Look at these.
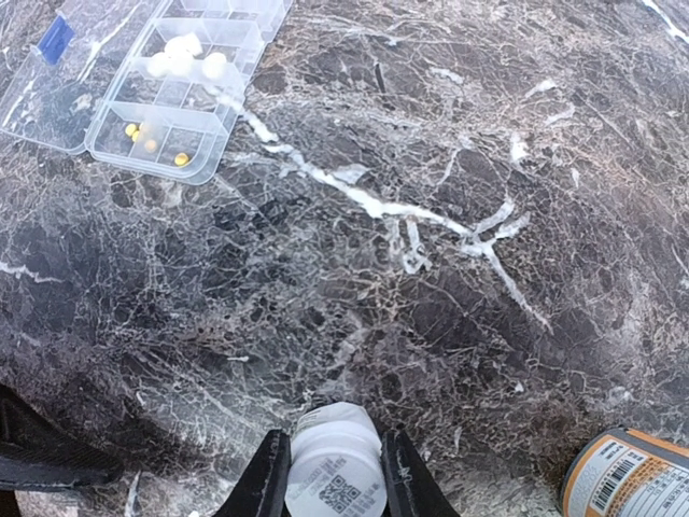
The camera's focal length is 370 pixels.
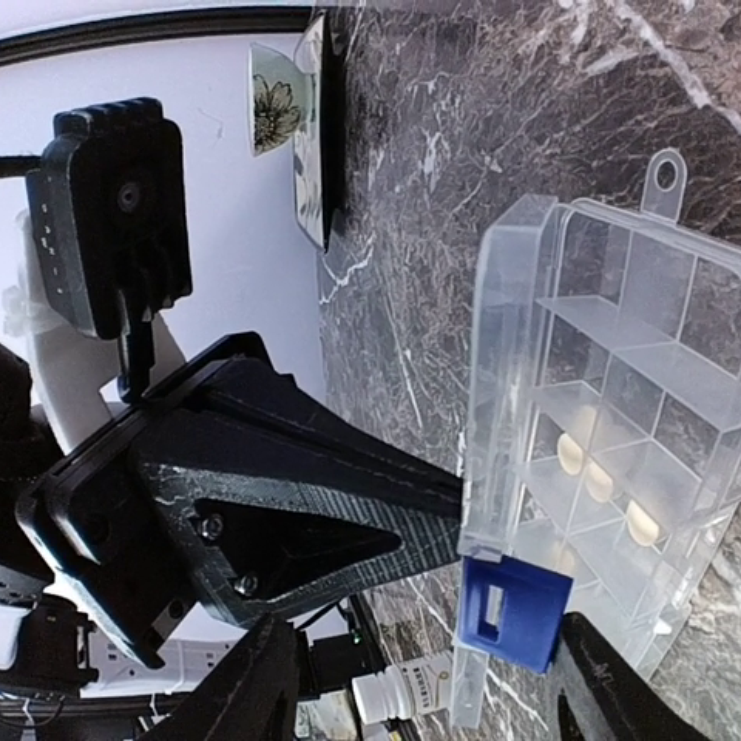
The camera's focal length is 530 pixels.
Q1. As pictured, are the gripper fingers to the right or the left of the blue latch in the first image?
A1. right

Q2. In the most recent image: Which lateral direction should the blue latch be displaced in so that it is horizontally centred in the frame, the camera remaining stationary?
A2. left

